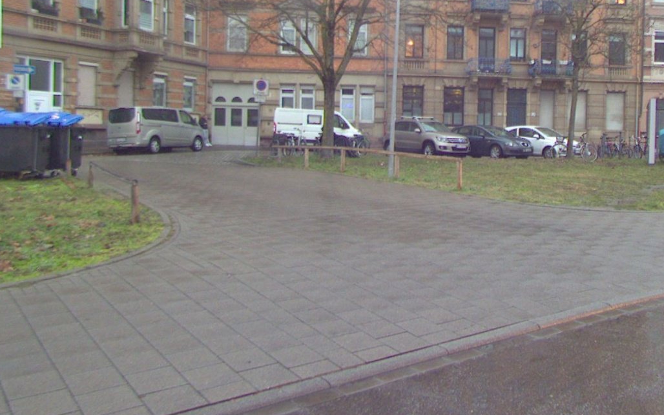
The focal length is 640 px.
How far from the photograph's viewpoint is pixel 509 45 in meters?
37.2

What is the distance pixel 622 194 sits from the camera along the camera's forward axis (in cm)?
1332

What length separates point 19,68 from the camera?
24571 mm

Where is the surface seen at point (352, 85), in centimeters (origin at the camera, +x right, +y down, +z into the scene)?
(128, -698, 3749)

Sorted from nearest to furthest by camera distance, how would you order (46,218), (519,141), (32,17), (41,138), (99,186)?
(46,218) → (99,186) → (41,138) → (519,141) → (32,17)

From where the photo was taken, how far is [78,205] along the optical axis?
35.6 feet

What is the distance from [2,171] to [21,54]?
13511mm

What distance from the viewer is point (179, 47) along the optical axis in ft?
114

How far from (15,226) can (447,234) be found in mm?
5230

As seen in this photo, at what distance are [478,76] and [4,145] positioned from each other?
92.0 feet

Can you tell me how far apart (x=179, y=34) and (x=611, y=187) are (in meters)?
26.3

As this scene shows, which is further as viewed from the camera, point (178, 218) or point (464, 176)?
point (464, 176)

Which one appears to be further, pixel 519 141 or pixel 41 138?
pixel 519 141

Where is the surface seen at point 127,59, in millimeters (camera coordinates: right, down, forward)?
(-9463, -6675, 30272)

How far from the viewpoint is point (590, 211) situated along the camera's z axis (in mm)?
10533

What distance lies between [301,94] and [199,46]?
6.26m

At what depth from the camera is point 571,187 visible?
14293mm

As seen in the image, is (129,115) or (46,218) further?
(129,115)

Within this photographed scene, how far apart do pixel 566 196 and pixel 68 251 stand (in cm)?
943

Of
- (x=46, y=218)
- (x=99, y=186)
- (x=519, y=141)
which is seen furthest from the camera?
(x=519, y=141)

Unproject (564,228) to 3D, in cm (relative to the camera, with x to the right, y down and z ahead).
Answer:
(333, 29, 898)

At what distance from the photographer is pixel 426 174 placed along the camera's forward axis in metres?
17.2

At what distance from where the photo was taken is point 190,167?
19995 millimetres
